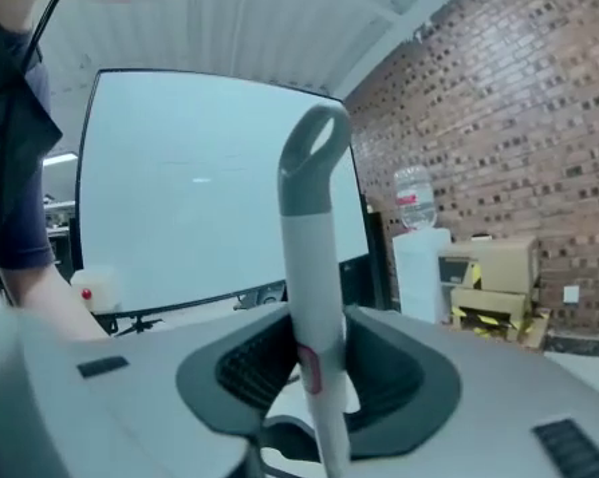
Prompt: Is point (x=209, y=105) at less than 400 mm from the camera?
Response: nope

Prompt: If I'm looking through this camera, how far away is point (x=434, y=295)? Tell me briefly.
Response: In camera coordinates, point (x=434, y=295) has a depth of 1113 mm.

Prompt: Find the distance between point (x=200, y=209) and the camera. Tell me briefly.
Response: The camera's distance to point (x=200, y=209) comes out to 678 mm.

Prompt: Please tell me the depth of point (x=472, y=194) as seen from the camera. Tell me briefly.
Response: The camera depth at point (x=472, y=194) is 1043 mm.

Prompt: What's the camera depth reading for point (x=334, y=186)? Tell me briefly.
Response: Along the camera's viewing axis, point (x=334, y=186) is 939 mm out.

Prompt: Looking at this photo, is point (x=338, y=90) farther from the camera than point (x=315, y=24)?
Response: yep

